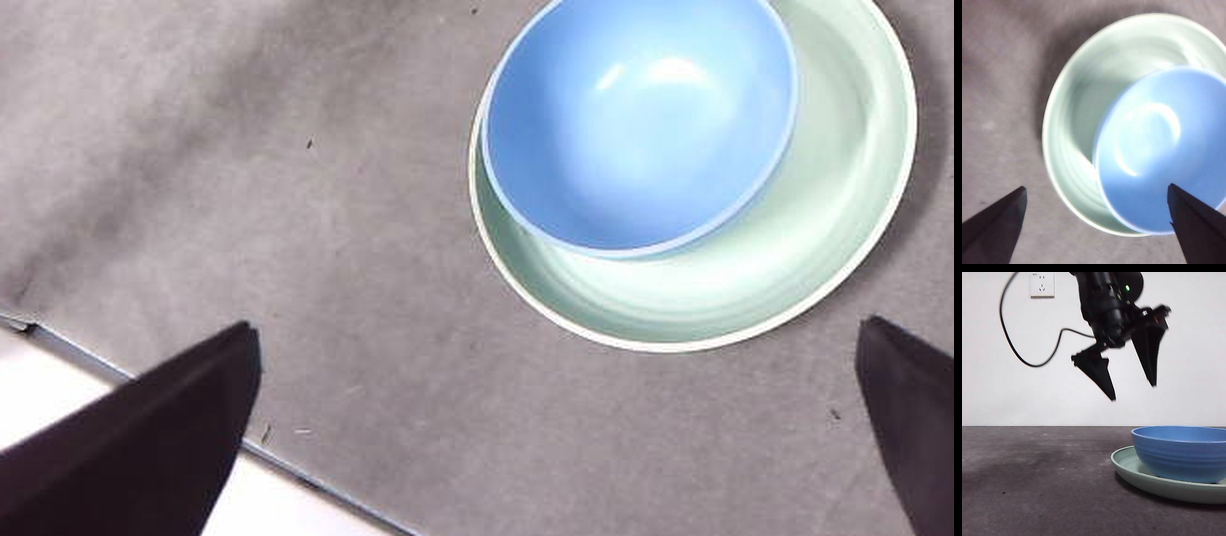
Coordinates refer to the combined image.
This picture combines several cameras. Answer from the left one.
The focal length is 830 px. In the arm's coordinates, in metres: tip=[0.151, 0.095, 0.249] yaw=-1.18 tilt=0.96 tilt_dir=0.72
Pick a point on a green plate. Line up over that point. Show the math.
Green plate: at (843, 165)
Going straight down, the gripper lands at: (822, 516)
Offset right in the picture ≈ 0.030 m
Offset up in the picture ≈ 0.136 m
Picture right, in the arm's axes = (cos(yaw), sin(yaw)) = (cos(-1.18), sin(-1.18)) = (0.381, -0.925)
Picture up, in the arm's axes = (-sin(yaw), cos(yaw)) = (0.925, 0.381)
Move = offset right · picture right + offset up · picture up = 0.030 · (0.381, -0.925) + 0.136 · (0.925, 0.381) = (0.137, 0.024) m
Goal = tip + move = (0.151, 0.095) + (0.137, 0.024) = (0.288, 0.119) m
Distance to move = √(0.137² + 0.024²) = 0.139 m
Lined up to begin with (within 0.02 m)? 0.139 ≥ 0.02, so no
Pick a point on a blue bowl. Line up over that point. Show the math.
Blue bowl: at (637, 102)
Going straight down, the gripper lands at: (822, 516)
Offset right in the picture ≈ -0.059 m
Offset up in the picture ≈ 0.187 m
Picture right, in the arm's axes = (cos(yaw), sin(yaw)) = (cos(-1.18), sin(-1.18)) = (0.381, -0.925)
Picture up, in the arm's axes = (-sin(yaw), cos(yaw)) = (0.925, 0.381)
Move = offset right · picture right + offset up · picture up = -0.059 · (0.381, -0.925) + 0.187 · (0.925, 0.381) = (0.150, 0.126) m
Goal = tip + move = (0.151, 0.095) + (0.150, 0.126) = (0.301, 0.221) m
Distance to move = √(0.150² + 0.126²) = 0.196 m
Lined up to begin with (within 0.02 m)? 0.196 ≥ 0.02, so no
